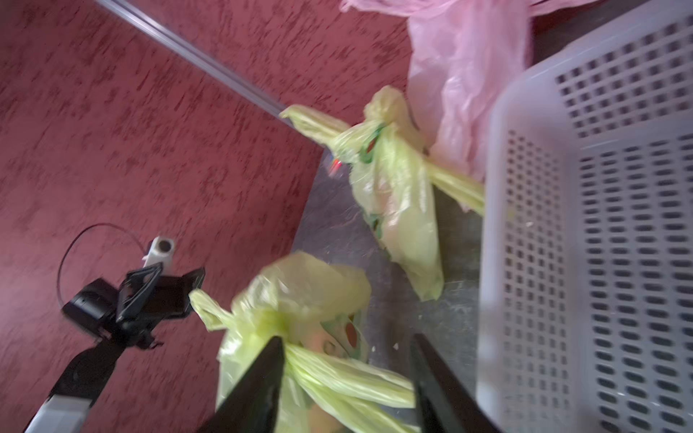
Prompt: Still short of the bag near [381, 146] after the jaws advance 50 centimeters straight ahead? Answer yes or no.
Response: No

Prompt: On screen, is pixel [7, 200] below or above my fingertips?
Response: Above

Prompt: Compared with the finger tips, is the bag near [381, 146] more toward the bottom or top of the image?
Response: Top

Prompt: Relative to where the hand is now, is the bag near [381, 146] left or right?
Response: right

